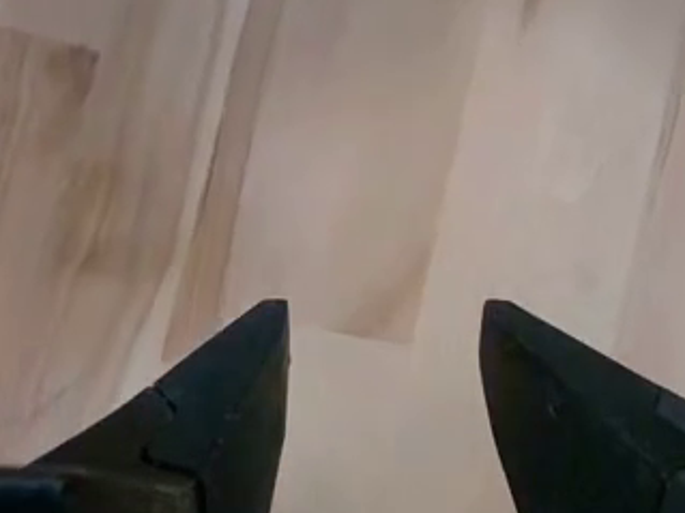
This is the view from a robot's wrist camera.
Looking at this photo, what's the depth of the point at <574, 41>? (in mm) About 275 mm
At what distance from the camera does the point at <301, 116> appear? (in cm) About 24.8 cm
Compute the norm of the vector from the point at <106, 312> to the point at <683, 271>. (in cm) About 23.2 cm
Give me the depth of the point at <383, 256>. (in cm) About 25.9 cm
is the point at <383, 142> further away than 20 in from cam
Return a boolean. False
